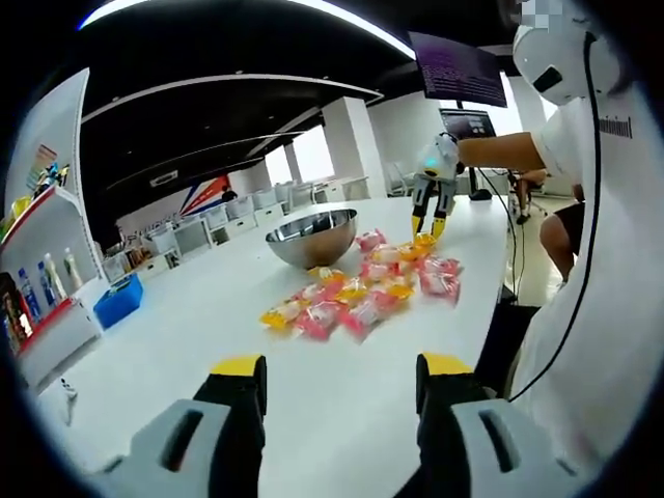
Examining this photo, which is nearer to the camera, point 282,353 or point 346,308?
point 282,353

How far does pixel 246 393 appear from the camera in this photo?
7.0cm

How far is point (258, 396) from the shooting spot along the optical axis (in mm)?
76

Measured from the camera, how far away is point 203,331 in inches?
12.18

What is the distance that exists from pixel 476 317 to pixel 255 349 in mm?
275

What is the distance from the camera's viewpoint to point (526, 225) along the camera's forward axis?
205.7cm

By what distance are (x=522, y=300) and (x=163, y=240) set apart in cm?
317.1

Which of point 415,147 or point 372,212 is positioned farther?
point 415,147

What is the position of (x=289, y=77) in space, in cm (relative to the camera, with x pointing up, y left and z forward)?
(266.1, 76.5, 246.8)

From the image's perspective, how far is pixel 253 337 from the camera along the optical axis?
27.6 centimetres

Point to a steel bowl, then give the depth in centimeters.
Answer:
[311, 237], 36.1 centimeters

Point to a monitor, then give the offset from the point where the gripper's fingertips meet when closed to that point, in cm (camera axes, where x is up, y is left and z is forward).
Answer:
[467,122], offset (69.9, -63.8, 69.2)

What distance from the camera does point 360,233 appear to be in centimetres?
61.0

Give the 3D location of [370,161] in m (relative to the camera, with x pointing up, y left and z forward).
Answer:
(1.902, -0.636, 4.258)

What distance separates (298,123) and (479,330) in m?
5.741

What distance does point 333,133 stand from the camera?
13.807 feet

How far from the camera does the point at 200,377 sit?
207 mm

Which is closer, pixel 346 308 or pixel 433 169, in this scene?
pixel 346 308

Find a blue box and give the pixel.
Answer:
(117,301)

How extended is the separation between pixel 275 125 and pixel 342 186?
2.711m

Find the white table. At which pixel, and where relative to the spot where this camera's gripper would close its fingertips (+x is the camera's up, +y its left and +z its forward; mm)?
(187, 342), offset (-104, 259, 159)
